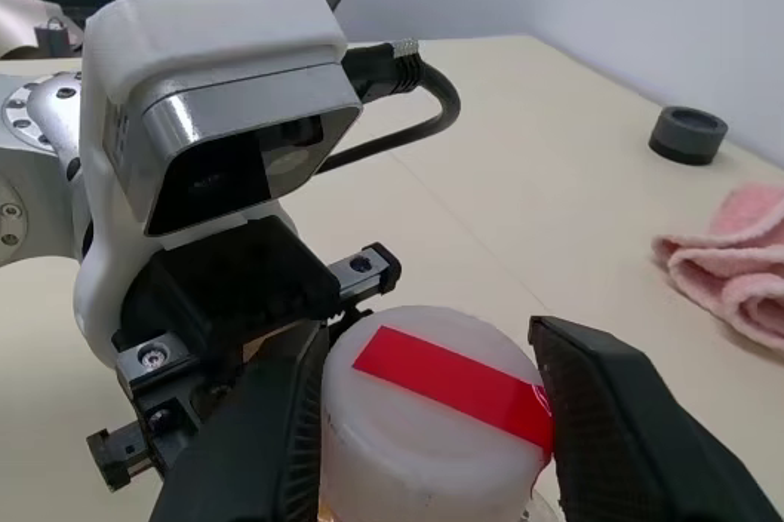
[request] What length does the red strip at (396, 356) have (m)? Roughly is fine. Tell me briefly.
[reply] The longest measurement of the red strip at (396, 356) is around 0.03 m.
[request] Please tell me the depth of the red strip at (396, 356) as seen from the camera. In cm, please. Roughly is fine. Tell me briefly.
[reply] The red strip at (396, 356) sits 10 cm from the camera.
